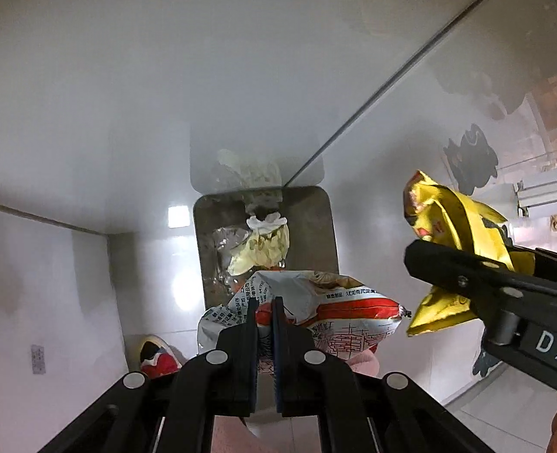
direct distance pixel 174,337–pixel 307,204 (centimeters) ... 50.2
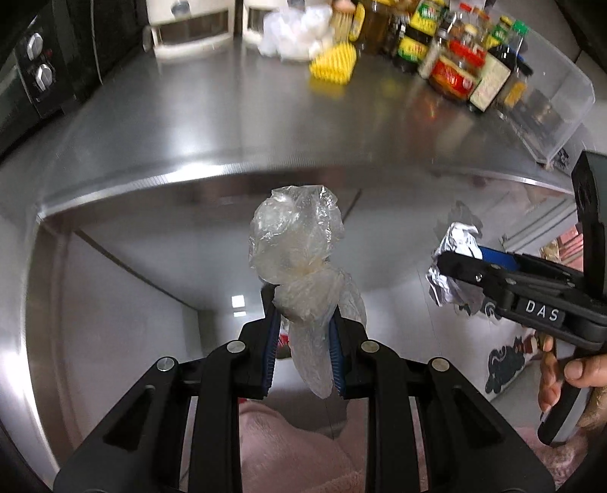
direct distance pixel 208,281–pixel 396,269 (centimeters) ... 59.1
